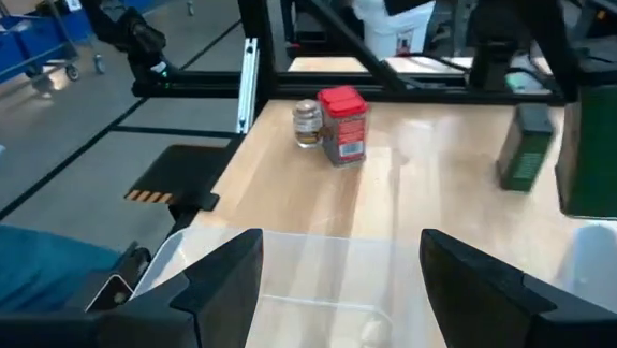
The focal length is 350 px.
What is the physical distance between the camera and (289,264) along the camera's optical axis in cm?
34.5

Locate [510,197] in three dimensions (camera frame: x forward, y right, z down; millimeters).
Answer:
(387, 226, 26)

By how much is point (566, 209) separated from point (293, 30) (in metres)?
2.765

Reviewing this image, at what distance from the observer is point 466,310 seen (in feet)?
0.258

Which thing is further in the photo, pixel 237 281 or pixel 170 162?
pixel 170 162

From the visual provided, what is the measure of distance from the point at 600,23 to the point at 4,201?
3.319 m

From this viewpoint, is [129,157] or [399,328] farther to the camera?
[129,157]

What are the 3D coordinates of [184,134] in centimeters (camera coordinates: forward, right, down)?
(220.6, -79.0, -24.7)

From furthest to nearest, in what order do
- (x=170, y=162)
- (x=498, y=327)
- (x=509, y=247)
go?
1. (x=170, y=162)
2. (x=509, y=247)
3. (x=498, y=327)

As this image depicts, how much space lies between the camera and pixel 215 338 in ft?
0.220

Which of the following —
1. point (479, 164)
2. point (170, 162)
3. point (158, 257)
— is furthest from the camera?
point (170, 162)

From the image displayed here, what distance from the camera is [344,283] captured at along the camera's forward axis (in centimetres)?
32.3

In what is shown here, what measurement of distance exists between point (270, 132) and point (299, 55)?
2381mm

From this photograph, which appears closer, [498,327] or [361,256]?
[498,327]

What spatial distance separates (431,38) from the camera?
2697 millimetres

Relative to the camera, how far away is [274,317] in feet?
0.996

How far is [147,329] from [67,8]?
4.002 meters

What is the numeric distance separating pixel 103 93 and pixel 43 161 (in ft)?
3.054

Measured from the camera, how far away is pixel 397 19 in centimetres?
213.8

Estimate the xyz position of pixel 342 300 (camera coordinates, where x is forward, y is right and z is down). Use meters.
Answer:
(0.310, 0.031, 0.114)

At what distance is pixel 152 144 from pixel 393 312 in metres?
2.173

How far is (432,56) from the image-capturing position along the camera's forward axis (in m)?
0.681

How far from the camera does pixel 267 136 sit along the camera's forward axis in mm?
531
